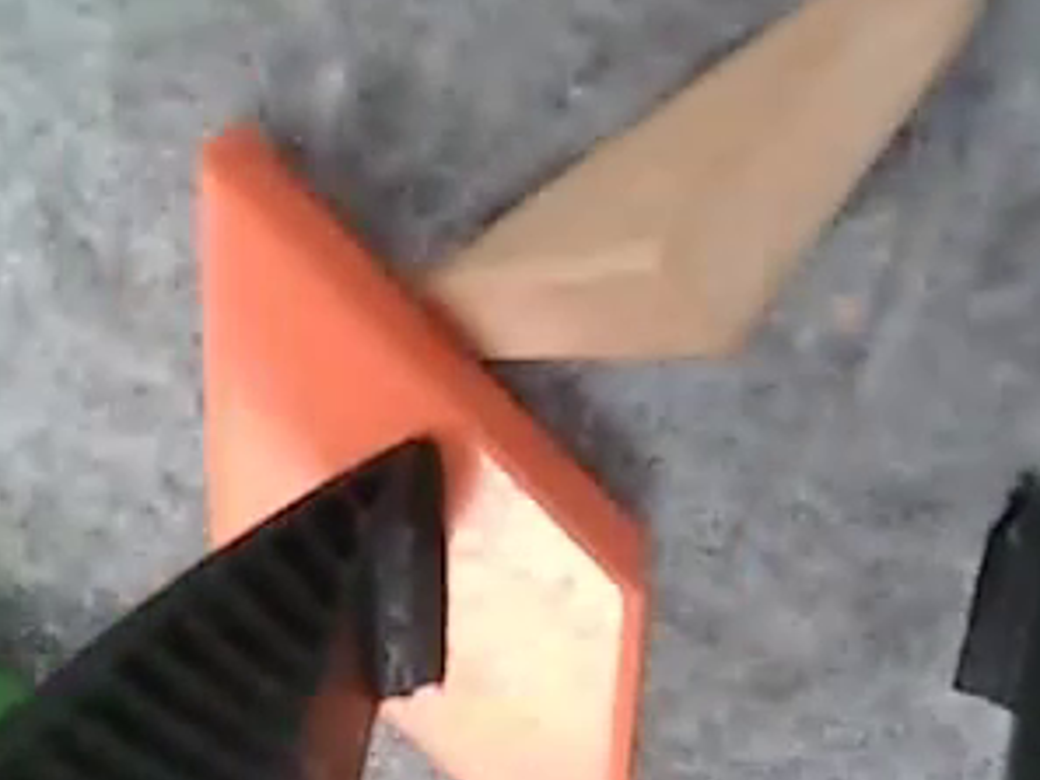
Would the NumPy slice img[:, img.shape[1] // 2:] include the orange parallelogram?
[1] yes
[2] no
2
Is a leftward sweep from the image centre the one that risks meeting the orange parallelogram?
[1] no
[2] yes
2
